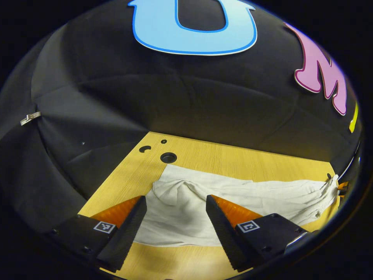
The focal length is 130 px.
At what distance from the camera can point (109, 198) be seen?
0.24 metres

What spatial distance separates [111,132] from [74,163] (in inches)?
10.49

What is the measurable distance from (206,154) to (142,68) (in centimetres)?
37.1

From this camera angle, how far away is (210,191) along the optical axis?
0.864 feet

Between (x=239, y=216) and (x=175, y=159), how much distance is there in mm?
325

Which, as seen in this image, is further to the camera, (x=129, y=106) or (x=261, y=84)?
(x=129, y=106)

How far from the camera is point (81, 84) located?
1.014ft

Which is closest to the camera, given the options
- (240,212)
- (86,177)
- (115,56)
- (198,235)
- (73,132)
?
(240,212)

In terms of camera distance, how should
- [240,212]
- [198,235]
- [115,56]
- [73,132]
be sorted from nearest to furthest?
[240,212]
[198,235]
[115,56]
[73,132]

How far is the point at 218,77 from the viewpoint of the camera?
25.5 centimetres

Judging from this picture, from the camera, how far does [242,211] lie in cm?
9.7

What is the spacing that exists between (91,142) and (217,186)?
0.55 metres

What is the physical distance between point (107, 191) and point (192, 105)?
0.36 meters

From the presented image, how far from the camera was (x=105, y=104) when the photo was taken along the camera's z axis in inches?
15.65

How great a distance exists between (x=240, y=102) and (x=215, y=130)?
6.02 inches

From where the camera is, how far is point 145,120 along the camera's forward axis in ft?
1.53

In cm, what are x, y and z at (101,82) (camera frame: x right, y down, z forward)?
(-29.0, -23.1, 31.4)

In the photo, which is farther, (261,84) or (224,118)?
(224,118)

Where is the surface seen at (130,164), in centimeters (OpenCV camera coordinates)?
(-17.7, 8.7, 36.5)

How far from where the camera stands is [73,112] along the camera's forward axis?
33.9 centimetres

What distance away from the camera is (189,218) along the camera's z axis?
218 millimetres

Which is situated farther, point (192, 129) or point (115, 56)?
point (192, 129)

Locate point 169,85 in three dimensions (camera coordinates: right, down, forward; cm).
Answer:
(-4.2, -16.8, 30.5)
